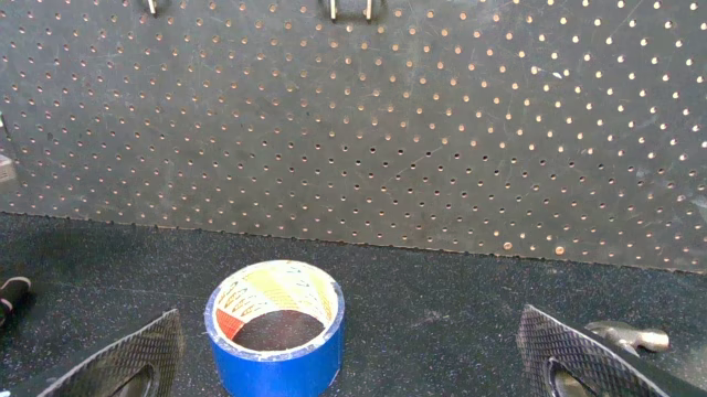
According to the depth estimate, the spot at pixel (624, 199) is 32.8 centimetres from the camera.
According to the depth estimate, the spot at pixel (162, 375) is 8.6 centimetres from the camera.
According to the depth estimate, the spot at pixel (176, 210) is 38.8 centimetres from the camera.
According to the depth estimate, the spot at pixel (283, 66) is 30.9 centimetres from the camera.
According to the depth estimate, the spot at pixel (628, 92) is 28.8 centimetres from the camera.
